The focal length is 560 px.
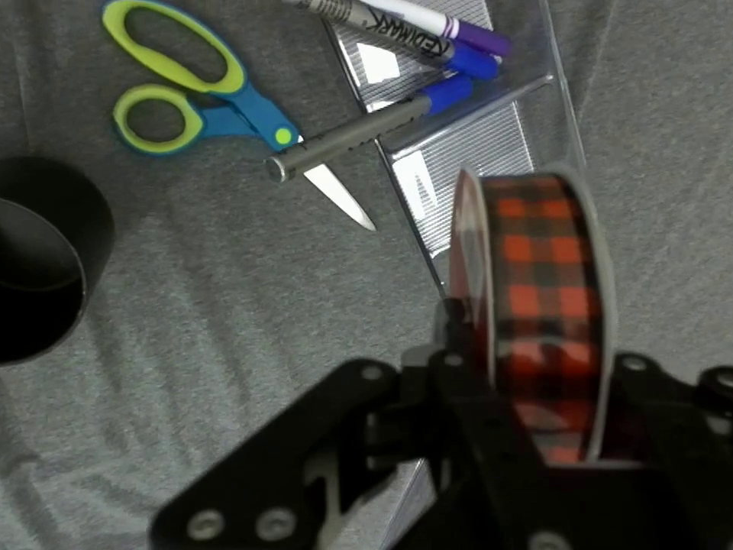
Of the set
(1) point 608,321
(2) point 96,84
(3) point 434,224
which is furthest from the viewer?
(3) point 434,224

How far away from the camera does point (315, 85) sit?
1.202 feet

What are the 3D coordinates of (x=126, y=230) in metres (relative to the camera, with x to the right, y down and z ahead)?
(-0.151, -0.028, 0.369)

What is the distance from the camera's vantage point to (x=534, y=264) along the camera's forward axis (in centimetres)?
13.5

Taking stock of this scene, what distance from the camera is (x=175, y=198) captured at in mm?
370

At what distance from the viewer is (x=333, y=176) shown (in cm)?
38.6

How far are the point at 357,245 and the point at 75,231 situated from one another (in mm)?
188

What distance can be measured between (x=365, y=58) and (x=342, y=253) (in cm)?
13.4

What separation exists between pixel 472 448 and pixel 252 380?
36.3 cm

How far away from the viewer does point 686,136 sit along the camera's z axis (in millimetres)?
452

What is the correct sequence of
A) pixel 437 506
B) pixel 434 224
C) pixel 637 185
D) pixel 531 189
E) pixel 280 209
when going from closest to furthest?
pixel 437 506 < pixel 531 189 < pixel 280 209 < pixel 434 224 < pixel 637 185

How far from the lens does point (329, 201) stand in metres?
0.396

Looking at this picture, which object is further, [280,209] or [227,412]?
[227,412]

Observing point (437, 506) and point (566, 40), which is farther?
point (566, 40)

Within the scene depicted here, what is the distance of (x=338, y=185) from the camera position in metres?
0.389

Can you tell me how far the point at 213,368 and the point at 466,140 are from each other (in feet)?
0.810

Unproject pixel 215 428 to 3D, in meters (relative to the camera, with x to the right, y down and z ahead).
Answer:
(-0.114, 0.117, 0.438)

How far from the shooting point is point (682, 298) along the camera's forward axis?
519mm

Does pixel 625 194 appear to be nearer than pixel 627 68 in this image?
No

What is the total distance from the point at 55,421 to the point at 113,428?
0.036 meters

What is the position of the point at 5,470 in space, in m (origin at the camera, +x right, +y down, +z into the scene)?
(-0.244, 0.134, 0.406)

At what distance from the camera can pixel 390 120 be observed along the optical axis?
0.319 m

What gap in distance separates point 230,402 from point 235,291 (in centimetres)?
9.1
